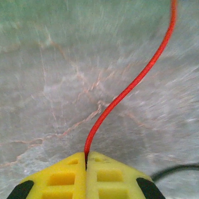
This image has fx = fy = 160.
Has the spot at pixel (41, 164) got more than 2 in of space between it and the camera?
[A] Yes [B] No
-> A
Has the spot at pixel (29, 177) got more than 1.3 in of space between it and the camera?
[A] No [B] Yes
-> B
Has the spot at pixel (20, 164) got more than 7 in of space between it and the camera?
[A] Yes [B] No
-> B
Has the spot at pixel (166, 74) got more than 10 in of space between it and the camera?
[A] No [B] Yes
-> A
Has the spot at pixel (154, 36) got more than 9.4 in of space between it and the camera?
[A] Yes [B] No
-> B
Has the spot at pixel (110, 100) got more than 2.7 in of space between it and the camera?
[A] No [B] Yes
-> B
